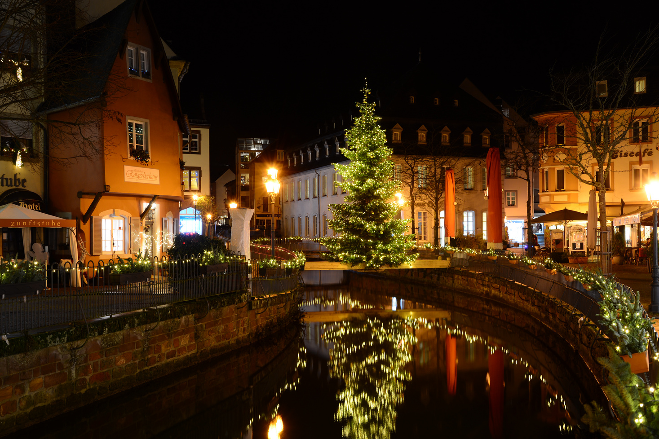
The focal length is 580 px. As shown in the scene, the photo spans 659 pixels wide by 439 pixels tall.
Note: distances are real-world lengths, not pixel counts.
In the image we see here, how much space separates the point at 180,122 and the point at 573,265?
1767cm

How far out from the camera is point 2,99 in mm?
17633

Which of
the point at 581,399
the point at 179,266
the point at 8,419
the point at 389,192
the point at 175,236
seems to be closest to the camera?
the point at 8,419

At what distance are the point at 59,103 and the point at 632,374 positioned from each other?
20218 mm

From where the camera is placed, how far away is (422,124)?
44.5 metres

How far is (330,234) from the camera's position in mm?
49298

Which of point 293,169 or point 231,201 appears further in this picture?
point 231,201

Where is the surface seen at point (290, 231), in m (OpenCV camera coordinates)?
(-4.04, 1.25, 60.41)

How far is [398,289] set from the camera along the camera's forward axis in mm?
33336

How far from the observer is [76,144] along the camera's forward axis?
65.1ft

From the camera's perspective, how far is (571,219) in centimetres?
3162

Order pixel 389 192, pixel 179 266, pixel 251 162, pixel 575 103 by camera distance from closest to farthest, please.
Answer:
pixel 179 266, pixel 389 192, pixel 575 103, pixel 251 162

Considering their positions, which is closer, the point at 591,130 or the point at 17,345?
the point at 17,345

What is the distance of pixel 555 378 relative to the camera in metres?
13.8

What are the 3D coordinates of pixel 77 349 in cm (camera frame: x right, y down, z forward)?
(-470, 244, 1076)

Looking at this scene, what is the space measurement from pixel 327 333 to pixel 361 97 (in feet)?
114

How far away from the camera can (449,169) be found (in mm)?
29714

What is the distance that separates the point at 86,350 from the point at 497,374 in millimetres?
9748

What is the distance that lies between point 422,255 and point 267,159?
39.4m

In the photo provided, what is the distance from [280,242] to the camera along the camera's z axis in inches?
1540

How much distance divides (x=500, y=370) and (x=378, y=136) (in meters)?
15.0

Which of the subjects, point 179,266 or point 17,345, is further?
point 179,266

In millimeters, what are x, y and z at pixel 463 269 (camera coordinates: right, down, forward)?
(6234, 2326, 26747)
